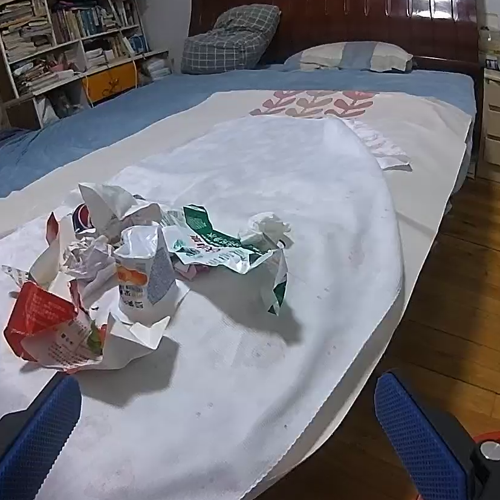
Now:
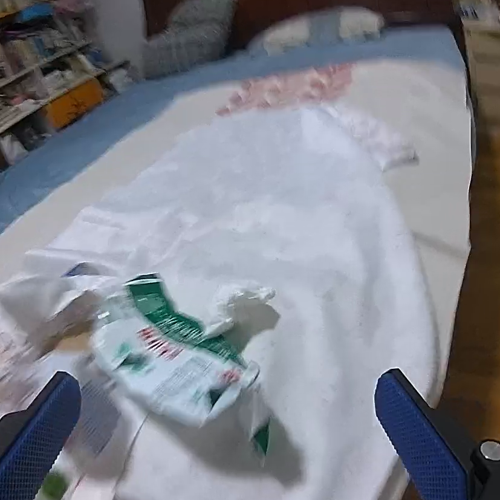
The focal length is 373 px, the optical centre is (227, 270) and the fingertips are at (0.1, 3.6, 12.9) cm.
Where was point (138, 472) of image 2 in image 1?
[180, 322]
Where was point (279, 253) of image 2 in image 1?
[296, 210]
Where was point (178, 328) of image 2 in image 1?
[219, 240]
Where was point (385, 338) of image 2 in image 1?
[366, 271]
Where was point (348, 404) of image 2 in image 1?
[337, 304]
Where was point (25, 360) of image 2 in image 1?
[99, 241]
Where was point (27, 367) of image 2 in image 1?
[101, 244]
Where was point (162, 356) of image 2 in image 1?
[208, 250]
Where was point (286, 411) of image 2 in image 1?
[293, 299]
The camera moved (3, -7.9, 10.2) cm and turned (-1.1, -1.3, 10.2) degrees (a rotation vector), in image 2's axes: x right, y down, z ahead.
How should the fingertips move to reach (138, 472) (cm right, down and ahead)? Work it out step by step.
Same point in image 1: (180, 322)
Lens distortion: too large to triangulate
Depth by eye ≈ 19.7 cm
Right of the camera ≈ -5.4 cm
Down from the camera ≈ 12.2 cm
Offset = (right, down, depth) − fingertips = (-5.4, 12.2, 19.7) − (0.1, 3.6, 12.9) = (-5.5, 8.6, 6.8) cm
If I closed now, would that point be between the fingertips? no
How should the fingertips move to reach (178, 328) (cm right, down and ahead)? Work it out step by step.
Same point in image 1: (219, 240)
Lens distortion: small
Corrected for the turn = (219, 240) rotated by (1.1, 1.3, -10.2) degrees = (222, 234)
Parallax in y = 234 − 328 = -94 px
Pixels from centre = 234 − 270 = -36 px
Depth = (focal length × move down − pixels from centre × move ahead) / parallax = (373 × (-7.9) − (-36) × 10.2) / (-94) = (-2946.7 − (-367.2)) / (-94) = -2579.5 / (-94) = 27.4 cm
Right of the camera = (x − centre x) × depth / focal length = (178 − 227) × 27.4 / 373 = -3.6 cm
Down from the camera = (y − centre y) × depth / focal length = (328 − 270) × 27.4 / 373 = 4.3 cm
Offset = (right, down, depth) − fingertips = (-3.6, 4.3, 27.4) − (0.1, 3.6, 12.9) = (-3.7, 0.7, 14.5) cm
If I closed now, would that point be between the fingertips? no
